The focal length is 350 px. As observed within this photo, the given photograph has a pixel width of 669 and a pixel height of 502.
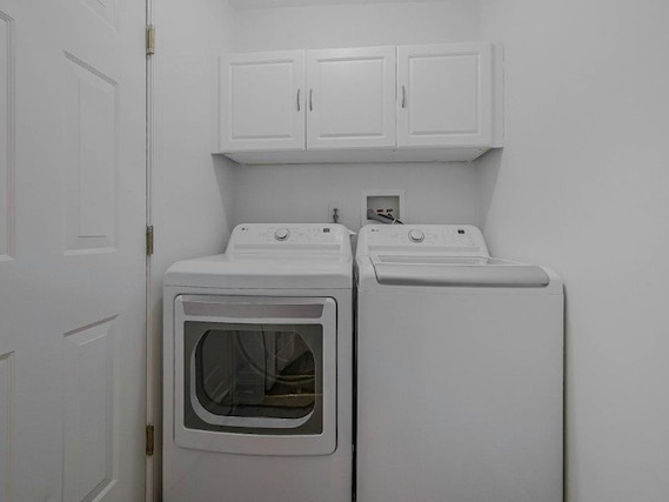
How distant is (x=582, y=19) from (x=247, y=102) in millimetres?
1450

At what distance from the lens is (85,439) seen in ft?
3.37

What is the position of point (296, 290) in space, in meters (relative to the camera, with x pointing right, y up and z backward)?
(-0.14, -0.15, -1.28)

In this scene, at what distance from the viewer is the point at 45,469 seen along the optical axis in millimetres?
892

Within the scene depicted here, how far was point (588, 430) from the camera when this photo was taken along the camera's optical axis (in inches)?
42.6

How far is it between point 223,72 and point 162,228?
0.98 meters

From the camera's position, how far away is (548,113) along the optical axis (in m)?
1.28

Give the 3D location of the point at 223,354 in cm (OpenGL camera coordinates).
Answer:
(-43, -40, -135)

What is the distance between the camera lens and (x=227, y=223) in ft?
6.93

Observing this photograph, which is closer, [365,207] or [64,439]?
[64,439]

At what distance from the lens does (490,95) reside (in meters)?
1.70

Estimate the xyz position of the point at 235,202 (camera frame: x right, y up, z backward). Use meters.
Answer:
(-0.64, 0.31, -2.22)

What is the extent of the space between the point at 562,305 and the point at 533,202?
44cm

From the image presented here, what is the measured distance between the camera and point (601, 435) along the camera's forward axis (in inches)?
40.3

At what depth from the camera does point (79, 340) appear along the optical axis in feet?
3.27

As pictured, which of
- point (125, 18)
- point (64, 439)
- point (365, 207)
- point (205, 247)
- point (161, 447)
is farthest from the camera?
point (365, 207)

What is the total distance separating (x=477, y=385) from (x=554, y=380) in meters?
0.25

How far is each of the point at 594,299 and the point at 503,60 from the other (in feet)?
4.11

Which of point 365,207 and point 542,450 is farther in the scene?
point 365,207

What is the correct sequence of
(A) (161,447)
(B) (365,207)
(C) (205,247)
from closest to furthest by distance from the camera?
(A) (161,447) → (C) (205,247) → (B) (365,207)

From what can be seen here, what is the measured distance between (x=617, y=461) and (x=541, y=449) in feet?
0.85

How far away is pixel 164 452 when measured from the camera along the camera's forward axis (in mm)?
1317

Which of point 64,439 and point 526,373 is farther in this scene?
point 526,373
